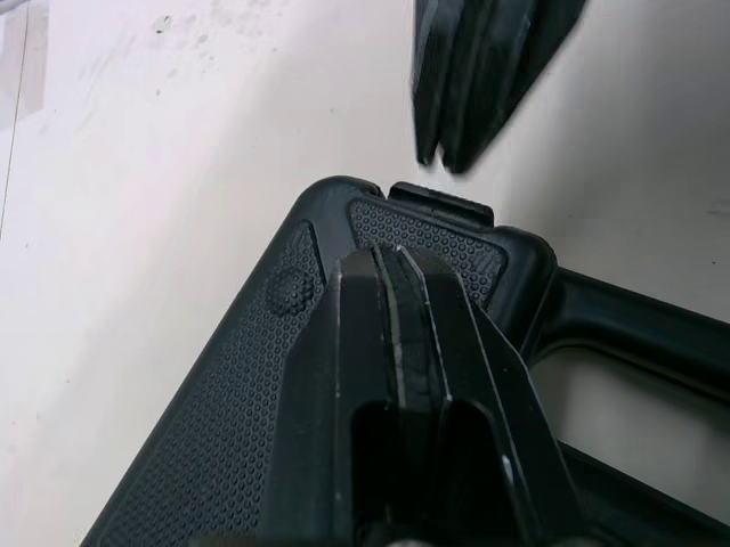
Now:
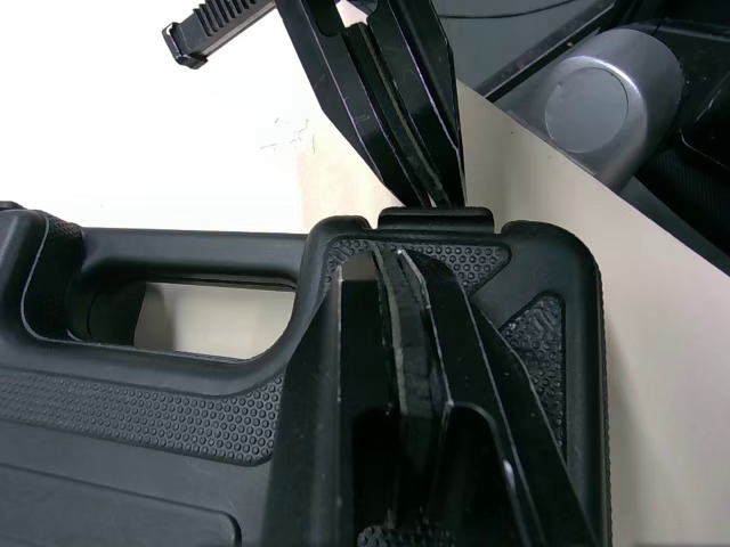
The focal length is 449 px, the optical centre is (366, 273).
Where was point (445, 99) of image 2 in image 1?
moved
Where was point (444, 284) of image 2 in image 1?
on the gripper
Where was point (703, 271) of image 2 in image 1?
out of view
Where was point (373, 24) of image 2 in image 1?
out of view
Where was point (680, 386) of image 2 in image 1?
out of view
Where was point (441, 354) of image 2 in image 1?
on the gripper
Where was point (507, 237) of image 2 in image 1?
on the gripper
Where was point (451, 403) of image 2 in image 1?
on the gripper
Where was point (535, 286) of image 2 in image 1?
moved
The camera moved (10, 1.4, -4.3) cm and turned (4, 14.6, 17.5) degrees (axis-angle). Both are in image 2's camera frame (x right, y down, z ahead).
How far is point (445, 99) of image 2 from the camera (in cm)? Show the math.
Match in image 1: it moved, so can't triangulate
Estimated depth ≈ 10.4 cm
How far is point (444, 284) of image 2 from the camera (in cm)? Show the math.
Match in image 1: it moves with the camera, so can't triangulate
Estimated depth ≈ 7.6 cm
